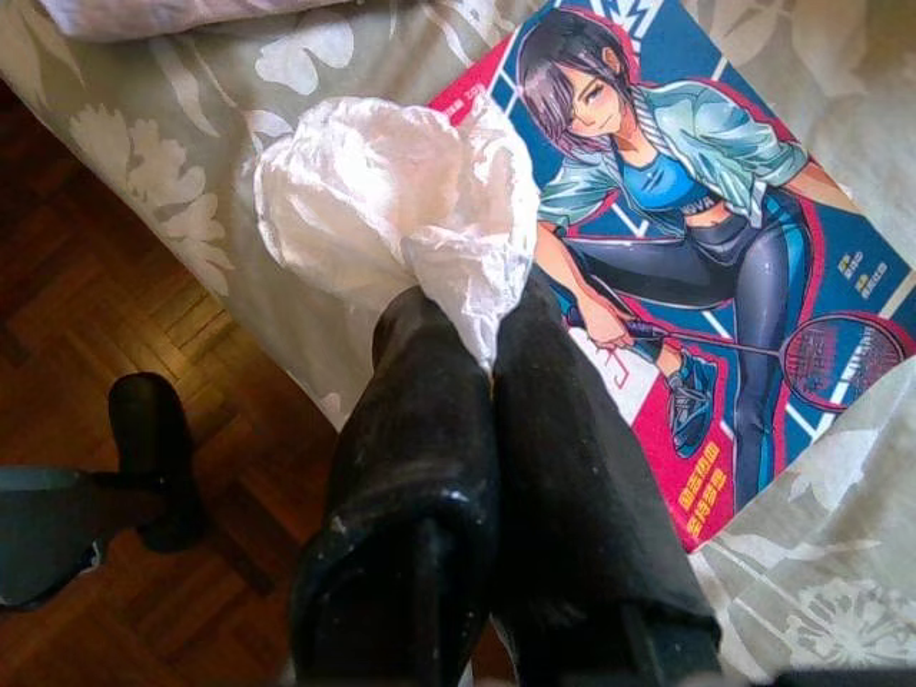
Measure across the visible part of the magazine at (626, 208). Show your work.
True size ≈ 18.2 cm
Edge pixels: (489, 52), (821, 431)
Size in pixels = √((821 - 489)² + (431 - 52)²) = 504 px
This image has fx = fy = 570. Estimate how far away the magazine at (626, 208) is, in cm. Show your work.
Distance from the camera = focal length · true size / size in pixels = 570 · 18.2 / 504 = 20.6 cm
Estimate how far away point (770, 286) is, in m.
0.21
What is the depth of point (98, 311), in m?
0.65
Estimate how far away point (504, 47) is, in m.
0.20
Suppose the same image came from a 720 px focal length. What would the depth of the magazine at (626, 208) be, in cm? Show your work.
Distance from the camera = focal length · true size / size in pixels = 720 · 18.2 / 504 = 26.0 cm
